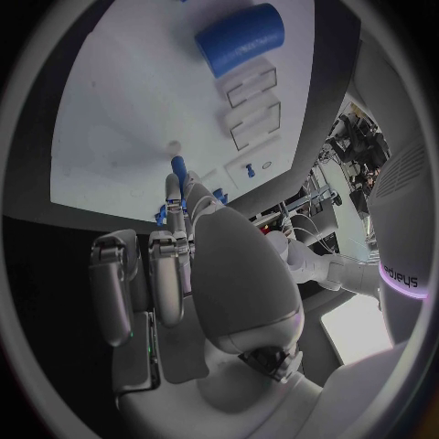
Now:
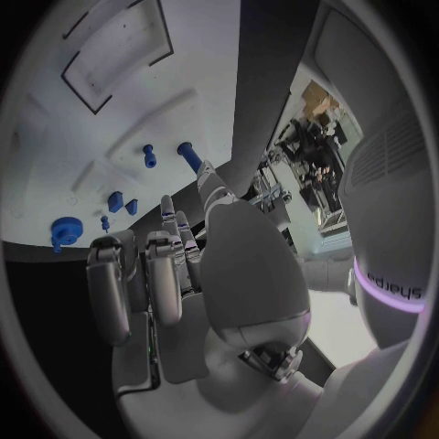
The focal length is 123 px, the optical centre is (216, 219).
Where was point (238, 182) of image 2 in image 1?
[290, 185]
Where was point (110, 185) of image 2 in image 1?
[217, 183]
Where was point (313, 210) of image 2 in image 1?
[362, 217]
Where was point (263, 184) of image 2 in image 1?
[312, 184]
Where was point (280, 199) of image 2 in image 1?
[328, 201]
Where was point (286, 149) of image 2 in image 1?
[336, 147]
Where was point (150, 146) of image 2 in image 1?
[249, 164]
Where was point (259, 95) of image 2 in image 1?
[313, 129]
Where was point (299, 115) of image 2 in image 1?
[348, 111]
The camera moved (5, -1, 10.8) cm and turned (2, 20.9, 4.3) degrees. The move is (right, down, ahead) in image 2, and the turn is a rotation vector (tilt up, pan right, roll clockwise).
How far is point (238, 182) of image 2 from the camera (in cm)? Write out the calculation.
Match in image 1: (290, 185)
Lens distortion: too large to triangulate
Estimated depth ≈ 42.5 cm
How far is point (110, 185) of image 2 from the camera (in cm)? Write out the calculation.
Match in image 1: (217, 183)
Lens distortion: too large to triangulate
Estimated depth ≈ 12.2 cm
